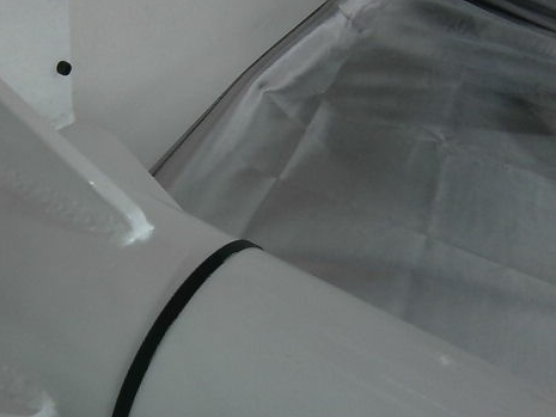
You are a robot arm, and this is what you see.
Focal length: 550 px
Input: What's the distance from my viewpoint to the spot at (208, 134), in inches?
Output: Depth: 25.8 in.
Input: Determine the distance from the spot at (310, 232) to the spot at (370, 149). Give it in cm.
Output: Roughly 18.8 cm.
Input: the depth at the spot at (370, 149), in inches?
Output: I'd estimate 29.2 in.
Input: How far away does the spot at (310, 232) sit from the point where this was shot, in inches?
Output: The depth is 24.1 in.
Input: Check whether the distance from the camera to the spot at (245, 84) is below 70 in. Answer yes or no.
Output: Yes
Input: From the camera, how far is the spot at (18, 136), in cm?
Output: 24.5 cm from the camera.
